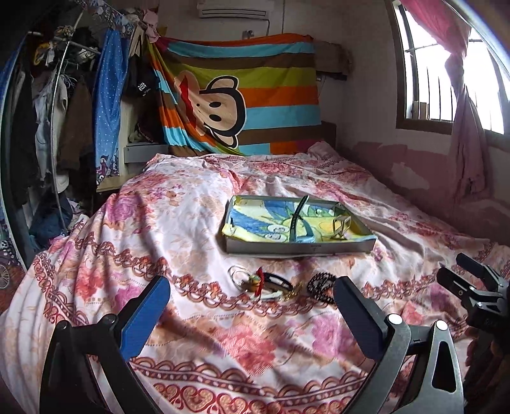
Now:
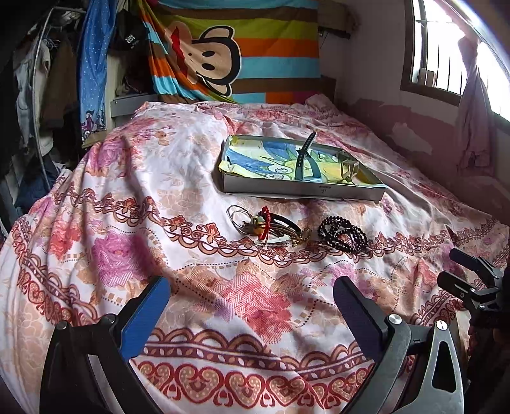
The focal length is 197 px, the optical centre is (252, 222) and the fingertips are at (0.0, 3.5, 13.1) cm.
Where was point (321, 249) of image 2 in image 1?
[308, 303]
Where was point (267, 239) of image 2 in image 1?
[261, 295]
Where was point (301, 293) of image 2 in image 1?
[284, 340]
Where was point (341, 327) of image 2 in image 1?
[315, 366]
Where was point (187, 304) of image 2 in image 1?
[192, 345]
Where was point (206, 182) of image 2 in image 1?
[211, 245]
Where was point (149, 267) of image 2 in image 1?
[164, 316]
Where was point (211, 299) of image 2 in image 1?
[210, 342]
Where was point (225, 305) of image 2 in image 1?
[221, 347]
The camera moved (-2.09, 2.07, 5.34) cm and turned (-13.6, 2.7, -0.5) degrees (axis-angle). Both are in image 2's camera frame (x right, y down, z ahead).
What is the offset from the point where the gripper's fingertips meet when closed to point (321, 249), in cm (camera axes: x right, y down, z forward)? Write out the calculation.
Match in image 1: (308, 303)
Lens distortion: too large to triangulate
Depth by eye ≈ 25.8 cm
Right of the camera ≈ 9.5 cm
Down from the camera ≈ 3.8 cm
From the fingertips = (right, down, depth) - fingertips = (9.5, 3.8, 25.8) - (0.0, 3.5, 13.1) = (9.5, 0.3, 12.7) cm
Between the fingers? no
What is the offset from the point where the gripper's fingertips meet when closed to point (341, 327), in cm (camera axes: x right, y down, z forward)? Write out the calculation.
Match in image 1: (315, 366)
Lens distortion: noticeable, but triangulation still works here
Corrected for the turn = (315, 366) rotated by (13.6, -2.7, 0.5) degrees = (297, 303)
Parallax in x = 297 - 341 = -44 px
Pixels from centre = 297 - 252 = 45 px
Depth = (focal length * move right - pixels from centre * move ahead) / parallax = (197 * (-2.09) - 45 * 5.34) / (-44) = (-411.73 - 240.3) / (-44) = -652.03 / (-44) = 14.8 cm
Right of the camera ≈ 8.2 cm
Down from the camera ≈ 9.6 cm
From the fingertips = (right, down, depth) - fingertips = (8.2, 9.6, 14.8) - (0.0, 3.5, 13.1) = (8.2, 6.1, 1.7) cm
Between the fingers? no
